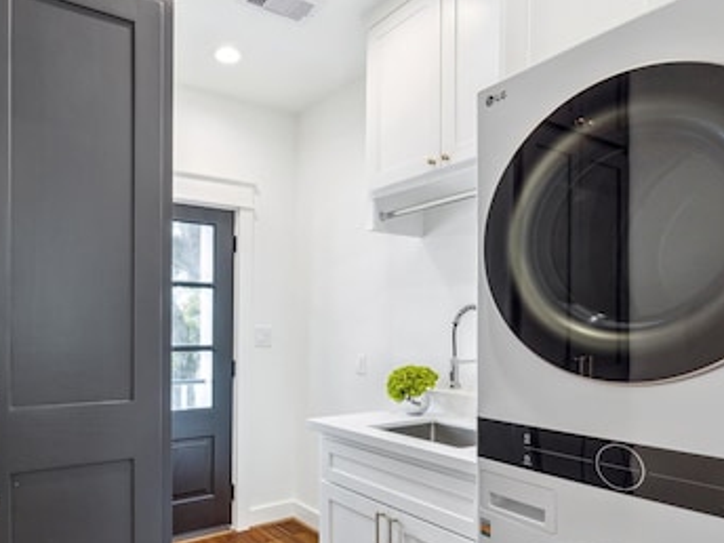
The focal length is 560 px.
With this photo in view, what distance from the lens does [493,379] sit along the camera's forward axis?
1261 millimetres

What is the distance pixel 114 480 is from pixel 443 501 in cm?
107

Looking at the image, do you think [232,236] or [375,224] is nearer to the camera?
[375,224]

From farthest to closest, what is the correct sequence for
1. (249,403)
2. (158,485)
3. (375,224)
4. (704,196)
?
(249,403)
(375,224)
(158,485)
(704,196)

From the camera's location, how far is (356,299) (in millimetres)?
3366

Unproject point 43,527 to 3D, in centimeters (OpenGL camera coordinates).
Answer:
(-68, -54, -106)

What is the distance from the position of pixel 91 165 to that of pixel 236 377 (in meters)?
2.41

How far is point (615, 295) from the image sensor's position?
1095mm

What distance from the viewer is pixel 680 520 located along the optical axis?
973mm

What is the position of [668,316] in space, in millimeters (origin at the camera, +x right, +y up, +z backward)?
(491, -83, -1024)

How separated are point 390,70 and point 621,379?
1.93 meters

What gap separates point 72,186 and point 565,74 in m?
1.03

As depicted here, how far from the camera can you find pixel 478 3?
227cm

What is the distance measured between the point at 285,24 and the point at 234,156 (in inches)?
38.4

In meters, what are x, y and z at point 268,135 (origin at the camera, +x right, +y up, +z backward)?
(-0.64, 0.87, -3.74)

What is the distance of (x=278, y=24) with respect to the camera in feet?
9.16

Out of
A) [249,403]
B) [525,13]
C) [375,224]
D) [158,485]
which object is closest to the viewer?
[158,485]

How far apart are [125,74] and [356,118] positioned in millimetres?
2231

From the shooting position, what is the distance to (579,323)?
1.13 metres

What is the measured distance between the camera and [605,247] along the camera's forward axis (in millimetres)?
1124

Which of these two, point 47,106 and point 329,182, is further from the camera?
point 329,182

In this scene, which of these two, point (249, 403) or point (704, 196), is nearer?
point (704, 196)

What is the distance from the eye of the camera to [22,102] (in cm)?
113
